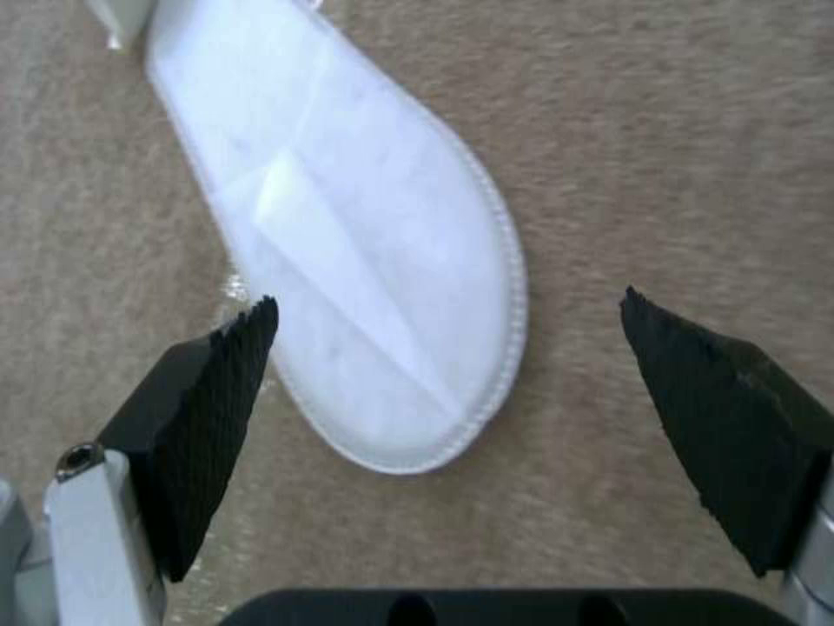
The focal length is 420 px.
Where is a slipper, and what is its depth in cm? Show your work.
Position in the image: (365, 251)
Endpoints: (233, 262), (474, 156)
Span in pixels = sqrt((474 - 233)^2 + (262 - 156)^2) = 263 px
Physical span: about 11.9 cm
Depth = focal length * physical span / span in pixels = 420 * 11.9 / 263 = 19.0 cm
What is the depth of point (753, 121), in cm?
15.5
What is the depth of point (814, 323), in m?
0.140
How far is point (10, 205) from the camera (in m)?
0.263
